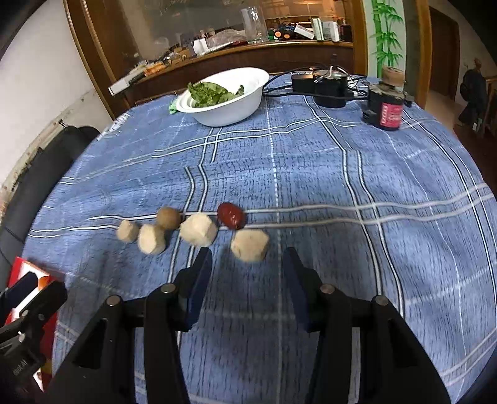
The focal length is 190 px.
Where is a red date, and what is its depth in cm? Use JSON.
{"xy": [230, 215], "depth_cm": 14.7}
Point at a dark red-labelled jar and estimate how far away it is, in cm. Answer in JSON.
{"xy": [388, 106], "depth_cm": 16.7}
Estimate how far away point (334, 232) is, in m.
0.129
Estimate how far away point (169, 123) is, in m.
0.324
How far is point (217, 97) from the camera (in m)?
0.258
